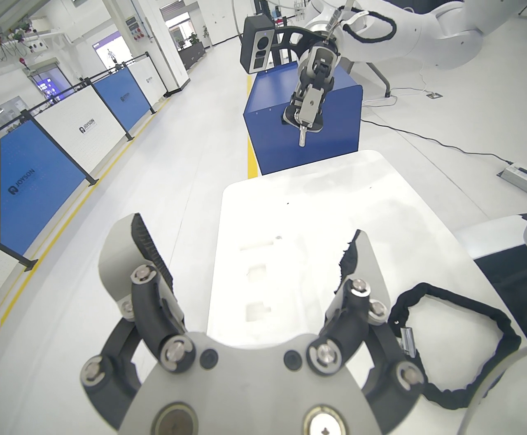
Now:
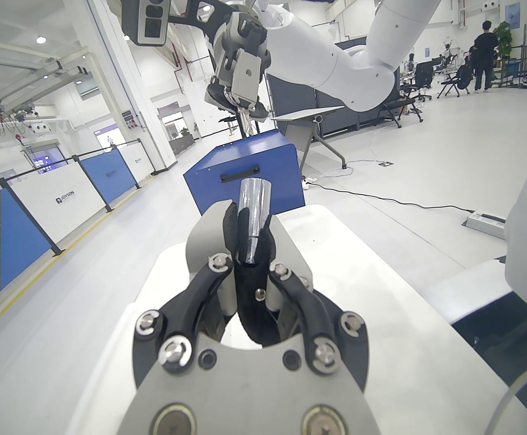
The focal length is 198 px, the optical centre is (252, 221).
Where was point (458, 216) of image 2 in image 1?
[496, 165]
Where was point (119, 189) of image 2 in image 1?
[135, 114]
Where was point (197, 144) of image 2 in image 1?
[208, 55]
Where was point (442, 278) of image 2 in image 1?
[464, 224]
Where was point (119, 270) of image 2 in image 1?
[158, 200]
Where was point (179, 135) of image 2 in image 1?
[187, 43]
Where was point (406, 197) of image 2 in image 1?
[449, 139]
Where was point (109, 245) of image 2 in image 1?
[141, 175]
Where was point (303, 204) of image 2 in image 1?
[356, 149]
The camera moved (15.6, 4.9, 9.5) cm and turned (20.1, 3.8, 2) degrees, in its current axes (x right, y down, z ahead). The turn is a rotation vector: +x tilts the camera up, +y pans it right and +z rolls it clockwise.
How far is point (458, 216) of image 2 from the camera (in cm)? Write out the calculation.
Match in image 1: (496, 165)
Lens distortion: too large to triangulate
Depth by eye ≈ 126.4 cm
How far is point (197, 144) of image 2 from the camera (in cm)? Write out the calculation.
Match in image 1: (208, 55)
Lens distortion: too large to triangulate
Depth by eye ≈ 712.6 cm
